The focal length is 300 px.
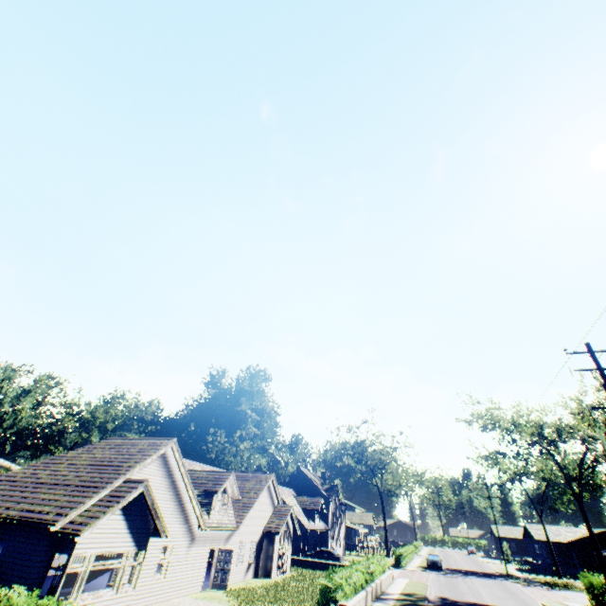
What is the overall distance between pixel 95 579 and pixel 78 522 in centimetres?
833

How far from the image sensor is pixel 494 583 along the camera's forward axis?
111 ft

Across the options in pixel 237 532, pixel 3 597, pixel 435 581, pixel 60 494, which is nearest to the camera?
pixel 3 597

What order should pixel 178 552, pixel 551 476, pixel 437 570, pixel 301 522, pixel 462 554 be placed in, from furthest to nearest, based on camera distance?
pixel 462 554 > pixel 551 476 > pixel 437 570 > pixel 301 522 > pixel 178 552

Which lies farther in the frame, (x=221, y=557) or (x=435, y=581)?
(x=435, y=581)

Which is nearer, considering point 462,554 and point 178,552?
point 178,552

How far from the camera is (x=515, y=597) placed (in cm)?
2739

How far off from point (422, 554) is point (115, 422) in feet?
238

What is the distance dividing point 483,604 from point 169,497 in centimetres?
2527

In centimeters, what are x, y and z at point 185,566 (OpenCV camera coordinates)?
(-731, 1635, 1878)

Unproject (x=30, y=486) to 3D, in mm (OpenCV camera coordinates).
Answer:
(-14108, 9495, 15703)

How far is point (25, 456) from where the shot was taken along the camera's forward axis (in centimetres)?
6788

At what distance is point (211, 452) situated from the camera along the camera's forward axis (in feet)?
205

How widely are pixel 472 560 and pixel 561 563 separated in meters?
15.5

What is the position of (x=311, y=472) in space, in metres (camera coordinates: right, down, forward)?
(1.60, 30.33, 54.06)

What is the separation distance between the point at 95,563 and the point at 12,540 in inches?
211

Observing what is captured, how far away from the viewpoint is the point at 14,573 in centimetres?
1199

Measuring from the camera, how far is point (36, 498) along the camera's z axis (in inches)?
568

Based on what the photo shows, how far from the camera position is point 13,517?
43.3ft

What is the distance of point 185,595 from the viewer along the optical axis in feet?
60.6

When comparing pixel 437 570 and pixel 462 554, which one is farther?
pixel 462 554

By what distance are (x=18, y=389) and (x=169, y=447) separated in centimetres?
6693

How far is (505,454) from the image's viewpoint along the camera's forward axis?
1297 inches
